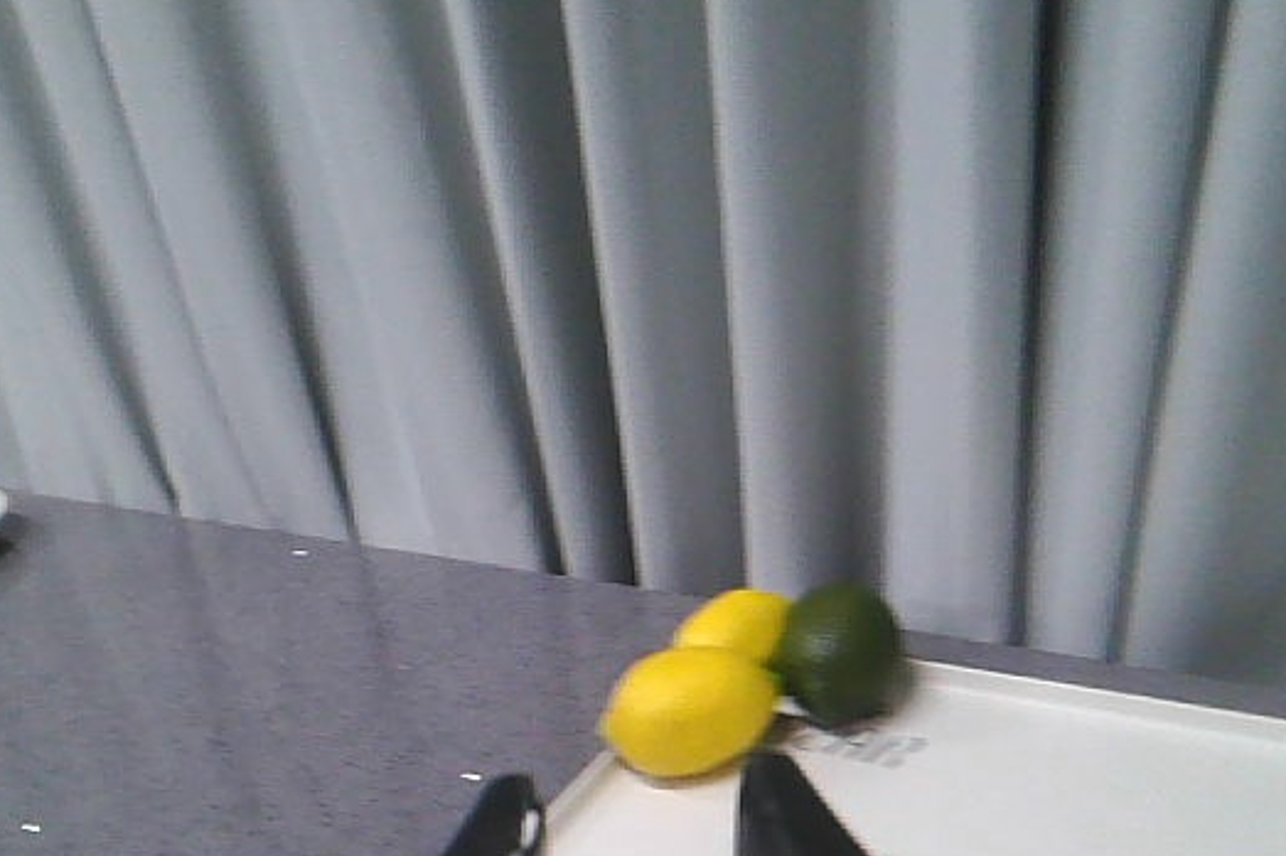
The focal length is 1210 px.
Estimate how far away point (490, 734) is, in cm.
69.8
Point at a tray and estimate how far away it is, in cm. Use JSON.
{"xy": [1107, 842], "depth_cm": 54.1}
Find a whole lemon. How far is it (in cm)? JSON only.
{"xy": [692, 707], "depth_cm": 59.7}
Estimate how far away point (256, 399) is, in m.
0.949
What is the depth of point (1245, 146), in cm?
53.6
